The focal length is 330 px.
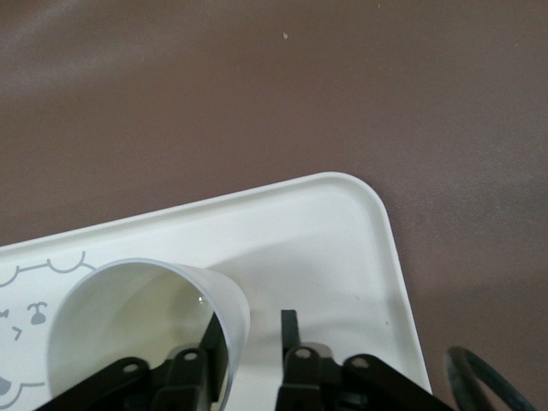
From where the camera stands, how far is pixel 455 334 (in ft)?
0.62

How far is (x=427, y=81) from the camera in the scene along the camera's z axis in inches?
8.30

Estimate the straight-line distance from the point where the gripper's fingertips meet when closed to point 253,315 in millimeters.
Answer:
42

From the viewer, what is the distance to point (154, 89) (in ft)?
0.77

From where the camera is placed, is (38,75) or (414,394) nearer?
(414,394)

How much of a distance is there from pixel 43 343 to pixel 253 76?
23.0 centimetres

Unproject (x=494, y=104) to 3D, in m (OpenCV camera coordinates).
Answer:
(0.136, -0.063, 0.204)

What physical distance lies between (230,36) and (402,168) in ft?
0.49

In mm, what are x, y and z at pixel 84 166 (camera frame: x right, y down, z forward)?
(-137, -29, 235)

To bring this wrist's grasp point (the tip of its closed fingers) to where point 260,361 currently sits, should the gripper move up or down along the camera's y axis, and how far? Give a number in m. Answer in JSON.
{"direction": "down", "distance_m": 0.035}

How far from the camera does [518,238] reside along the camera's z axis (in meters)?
0.19

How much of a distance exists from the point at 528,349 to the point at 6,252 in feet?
1.11

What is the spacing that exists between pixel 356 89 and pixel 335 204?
78 mm

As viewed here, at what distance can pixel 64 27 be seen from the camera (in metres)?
0.25

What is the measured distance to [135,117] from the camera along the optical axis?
23.4 centimetres

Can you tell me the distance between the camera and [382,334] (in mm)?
193

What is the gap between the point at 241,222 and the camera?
0.21 meters

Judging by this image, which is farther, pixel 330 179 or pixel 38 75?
pixel 38 75

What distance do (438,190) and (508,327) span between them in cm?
8.7

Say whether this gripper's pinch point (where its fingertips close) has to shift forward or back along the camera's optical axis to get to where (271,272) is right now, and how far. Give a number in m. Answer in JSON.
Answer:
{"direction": "forward", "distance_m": 0.043}

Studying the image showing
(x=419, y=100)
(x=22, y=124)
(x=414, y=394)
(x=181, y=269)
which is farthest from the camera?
(x=22, y=124)

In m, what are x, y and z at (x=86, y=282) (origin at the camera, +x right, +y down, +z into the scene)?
(-0.077, 0.031, 0.134)

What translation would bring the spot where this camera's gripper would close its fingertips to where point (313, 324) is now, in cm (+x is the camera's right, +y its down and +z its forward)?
(3.4, 1.1, 3.5)

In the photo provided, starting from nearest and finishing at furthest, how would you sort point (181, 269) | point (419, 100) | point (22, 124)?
point (181, 269), point (419, 100), point (22, 124)

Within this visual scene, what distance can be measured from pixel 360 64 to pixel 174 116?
13.1cm

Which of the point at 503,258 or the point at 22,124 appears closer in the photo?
the point at 503,258

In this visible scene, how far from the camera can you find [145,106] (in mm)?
234
